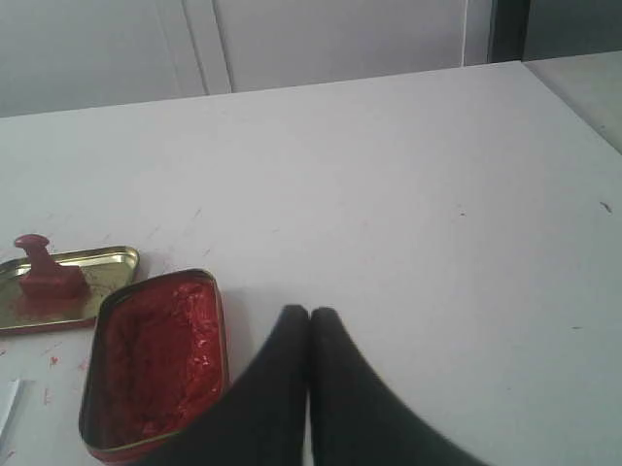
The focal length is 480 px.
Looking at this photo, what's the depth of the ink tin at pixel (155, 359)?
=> It's about 32.2 cm away.
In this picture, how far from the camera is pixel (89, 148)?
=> Roughly 63.2 cm from the viewpoint.
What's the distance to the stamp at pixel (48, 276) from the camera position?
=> The depth is 39.9 cm.
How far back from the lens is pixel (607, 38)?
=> 77.0 cm from the camera.
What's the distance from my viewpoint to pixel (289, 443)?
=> 7.0 cm from the camera.
